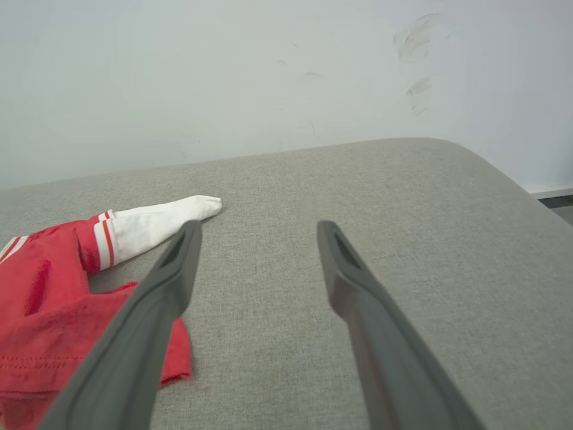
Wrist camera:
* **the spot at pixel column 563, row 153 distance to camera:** 27.7 inches.
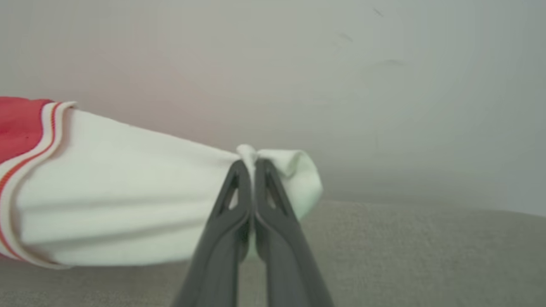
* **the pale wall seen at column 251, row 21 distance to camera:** 11.8 inches.
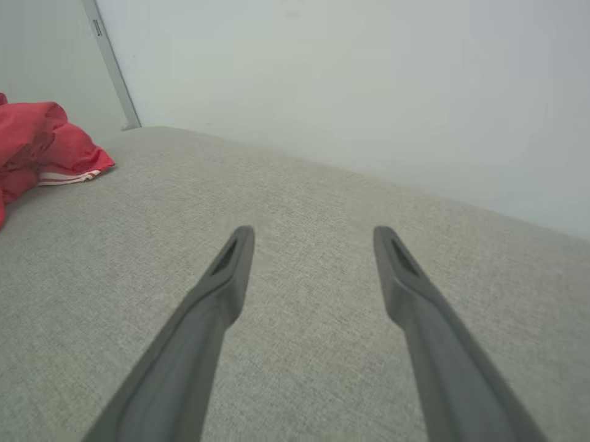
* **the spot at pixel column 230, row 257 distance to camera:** 3.7 inches.
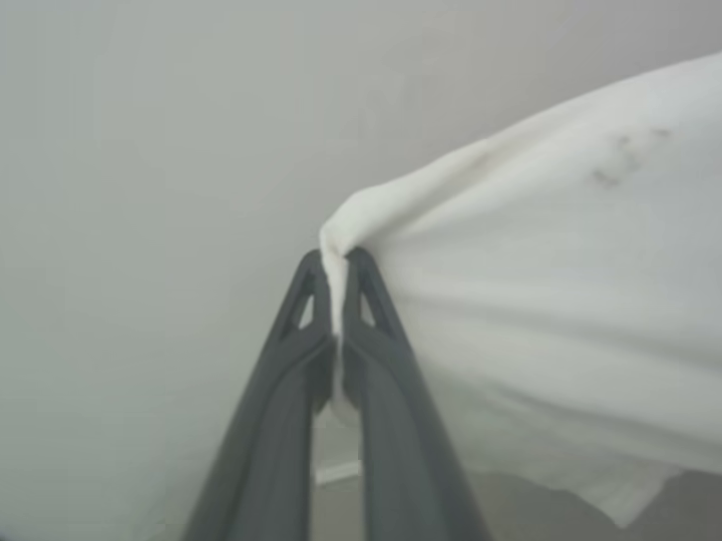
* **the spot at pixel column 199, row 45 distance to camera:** 11.5 inches.
